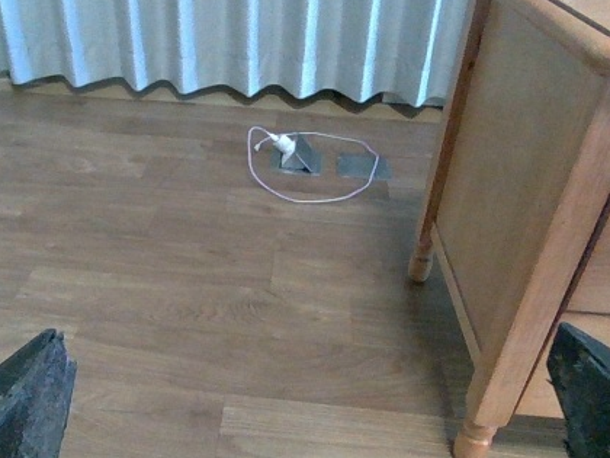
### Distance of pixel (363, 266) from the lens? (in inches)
42.5 inches

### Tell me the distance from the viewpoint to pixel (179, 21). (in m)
1.562 meters

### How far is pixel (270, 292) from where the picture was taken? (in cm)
98.8 centimeters

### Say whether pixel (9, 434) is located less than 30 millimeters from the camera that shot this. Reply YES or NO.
NO

